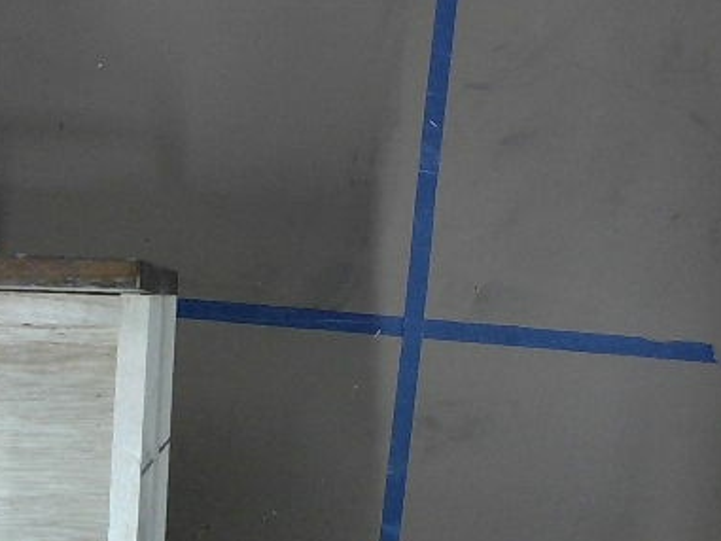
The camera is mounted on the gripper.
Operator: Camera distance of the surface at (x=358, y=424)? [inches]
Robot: 17.2 in
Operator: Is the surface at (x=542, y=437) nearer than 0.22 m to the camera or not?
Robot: no
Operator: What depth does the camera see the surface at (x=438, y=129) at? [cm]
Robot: 42.4 cm
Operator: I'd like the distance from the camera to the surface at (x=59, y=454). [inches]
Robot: 12.5 in
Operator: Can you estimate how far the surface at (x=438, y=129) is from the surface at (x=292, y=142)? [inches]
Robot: 2.8 in
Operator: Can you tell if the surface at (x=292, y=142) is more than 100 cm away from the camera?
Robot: no
